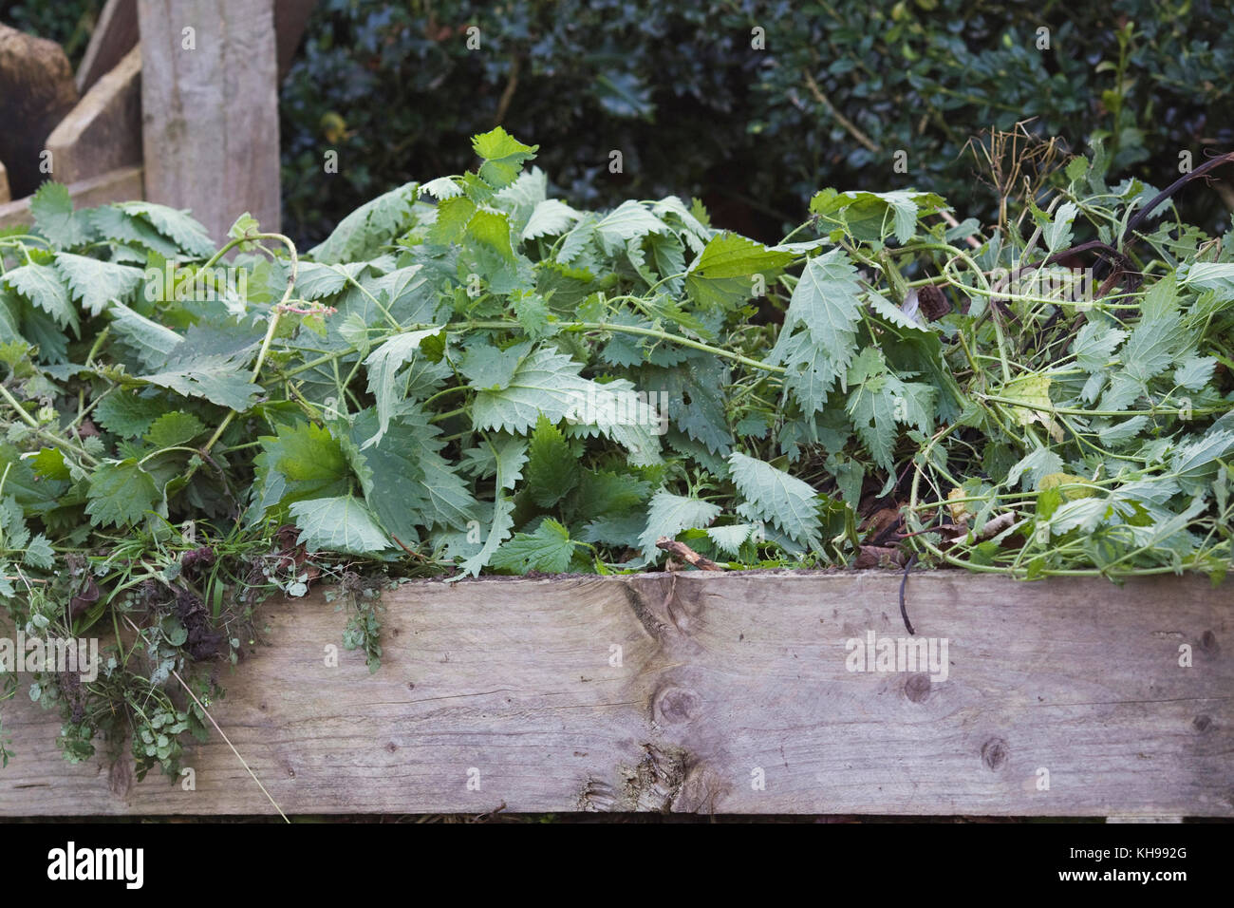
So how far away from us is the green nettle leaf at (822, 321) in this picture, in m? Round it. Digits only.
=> 1.02
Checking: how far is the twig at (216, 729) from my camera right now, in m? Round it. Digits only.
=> 1.01
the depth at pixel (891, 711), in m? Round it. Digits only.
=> 0.95
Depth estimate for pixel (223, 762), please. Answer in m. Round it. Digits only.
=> 1.01
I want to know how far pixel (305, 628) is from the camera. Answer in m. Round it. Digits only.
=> 0.99
